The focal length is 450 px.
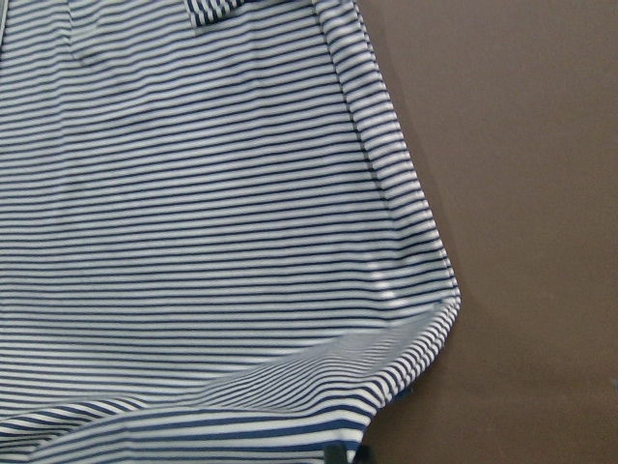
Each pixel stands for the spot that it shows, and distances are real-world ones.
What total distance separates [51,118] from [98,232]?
0.349 feet

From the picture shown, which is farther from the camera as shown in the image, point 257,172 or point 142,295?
point 142,295

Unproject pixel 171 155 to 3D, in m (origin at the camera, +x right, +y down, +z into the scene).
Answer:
(-0.104, -0.057, 0.335)

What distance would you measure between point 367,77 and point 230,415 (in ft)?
0.68

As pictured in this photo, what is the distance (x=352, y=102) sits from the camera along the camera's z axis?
283 millimetres

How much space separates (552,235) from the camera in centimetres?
26.0

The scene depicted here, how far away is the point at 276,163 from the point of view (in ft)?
1.00

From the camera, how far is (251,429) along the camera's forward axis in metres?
0.18

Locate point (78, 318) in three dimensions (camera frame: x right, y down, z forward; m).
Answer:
(-0.194, 0.074, 0.374)

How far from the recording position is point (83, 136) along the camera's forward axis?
36.4cm

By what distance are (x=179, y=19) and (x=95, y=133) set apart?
113 mm

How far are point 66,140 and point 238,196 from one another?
0.552 ft

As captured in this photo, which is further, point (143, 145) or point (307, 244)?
point (143, 145)

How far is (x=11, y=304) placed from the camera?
0.40 meters

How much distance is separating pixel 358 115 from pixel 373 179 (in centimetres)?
4.1

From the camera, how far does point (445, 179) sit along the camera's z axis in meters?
0.27

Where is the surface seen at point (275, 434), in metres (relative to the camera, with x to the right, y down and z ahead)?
(-0.014, 0.081, 0.178)

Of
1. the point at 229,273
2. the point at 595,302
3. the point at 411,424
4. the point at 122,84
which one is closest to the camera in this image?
the point at 595,302

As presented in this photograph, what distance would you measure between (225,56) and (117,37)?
10.1 centimetres

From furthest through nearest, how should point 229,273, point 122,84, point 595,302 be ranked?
point 122,84 > point 229,273 > point 595,302

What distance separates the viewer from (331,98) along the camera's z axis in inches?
11.40

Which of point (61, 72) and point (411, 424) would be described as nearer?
point (411, 424)

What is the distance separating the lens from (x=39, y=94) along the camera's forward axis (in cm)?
37.7
